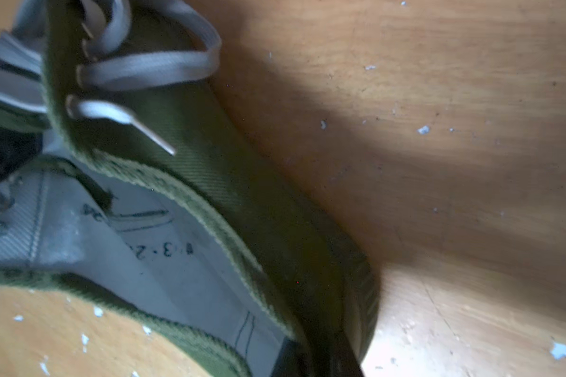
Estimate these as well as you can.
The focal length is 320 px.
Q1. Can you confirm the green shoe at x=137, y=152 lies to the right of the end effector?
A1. nope

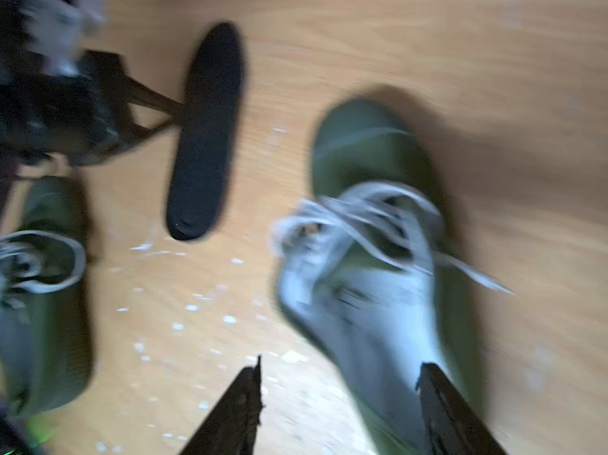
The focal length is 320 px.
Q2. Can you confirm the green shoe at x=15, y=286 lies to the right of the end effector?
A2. nope

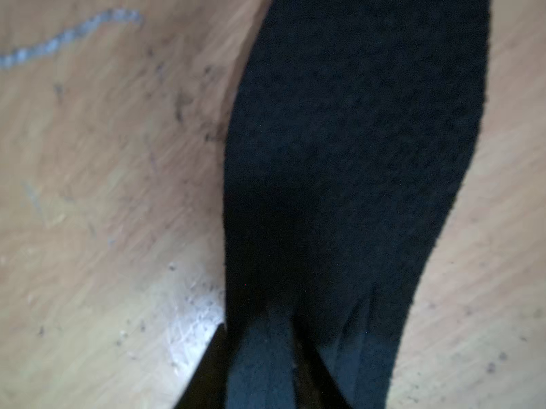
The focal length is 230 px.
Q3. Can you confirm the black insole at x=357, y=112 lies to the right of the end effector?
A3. yep

